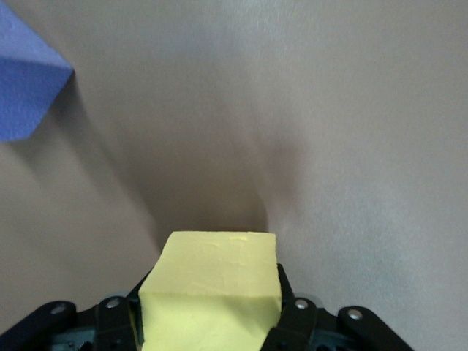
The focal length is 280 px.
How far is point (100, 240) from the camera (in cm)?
20.4
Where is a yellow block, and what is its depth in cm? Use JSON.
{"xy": [210, 294], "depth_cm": 11.9}
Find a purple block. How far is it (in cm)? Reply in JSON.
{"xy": [34, 72], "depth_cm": 14.7}
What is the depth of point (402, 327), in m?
0.188
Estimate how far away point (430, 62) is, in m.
0.145
